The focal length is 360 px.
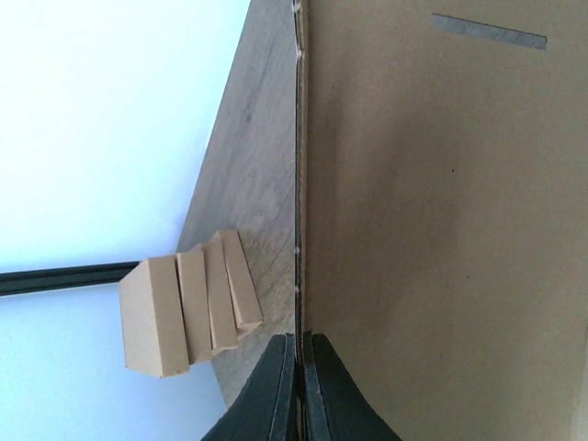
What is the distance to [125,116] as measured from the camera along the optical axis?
52.5cm

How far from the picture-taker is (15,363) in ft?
1.830

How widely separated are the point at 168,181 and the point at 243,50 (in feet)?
0.898

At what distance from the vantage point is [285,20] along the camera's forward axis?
1.312ft

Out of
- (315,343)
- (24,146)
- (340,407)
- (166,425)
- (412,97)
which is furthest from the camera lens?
(166,425)

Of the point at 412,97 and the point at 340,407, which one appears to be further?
the point at 412,97

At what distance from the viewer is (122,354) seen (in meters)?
0.633

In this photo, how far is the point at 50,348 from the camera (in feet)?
1.944

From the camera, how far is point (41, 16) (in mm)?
403

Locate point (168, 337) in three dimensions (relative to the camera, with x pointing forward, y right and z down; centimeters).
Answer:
(39.5, -14.3, 12.6)

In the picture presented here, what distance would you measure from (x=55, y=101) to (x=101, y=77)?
2.65 inches

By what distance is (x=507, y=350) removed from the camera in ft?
0.612

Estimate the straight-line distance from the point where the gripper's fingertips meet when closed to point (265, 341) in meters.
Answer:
0.387

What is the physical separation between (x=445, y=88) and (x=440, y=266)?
0.087 m

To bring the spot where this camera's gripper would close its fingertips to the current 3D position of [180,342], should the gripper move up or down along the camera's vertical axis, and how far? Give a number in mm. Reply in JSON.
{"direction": "down", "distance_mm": 98}

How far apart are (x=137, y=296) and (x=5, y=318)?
12.91 inches

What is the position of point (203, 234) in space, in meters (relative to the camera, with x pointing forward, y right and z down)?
(0.620, -0.162, 0.019)

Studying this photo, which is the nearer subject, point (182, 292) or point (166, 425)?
point (182, 292)

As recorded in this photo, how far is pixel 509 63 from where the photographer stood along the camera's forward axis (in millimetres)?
185

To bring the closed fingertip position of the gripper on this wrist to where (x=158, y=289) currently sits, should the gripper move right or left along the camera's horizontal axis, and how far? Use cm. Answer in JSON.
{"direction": "left", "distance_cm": 15.7}

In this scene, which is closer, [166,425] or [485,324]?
[485,324]

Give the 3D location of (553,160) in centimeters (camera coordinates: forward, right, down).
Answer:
(19.1, 13.7, -3.4)

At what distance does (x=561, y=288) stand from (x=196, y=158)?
56.7cm

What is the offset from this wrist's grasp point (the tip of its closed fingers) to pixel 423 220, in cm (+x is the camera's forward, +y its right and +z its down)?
(7.6, 5.9, -3.6)

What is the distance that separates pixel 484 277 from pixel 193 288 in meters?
0.332

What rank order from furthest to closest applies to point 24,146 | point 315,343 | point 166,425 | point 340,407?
point 166,425, point 24,146, point 315,343, point 340,407

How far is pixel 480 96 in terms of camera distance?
0.181 meters
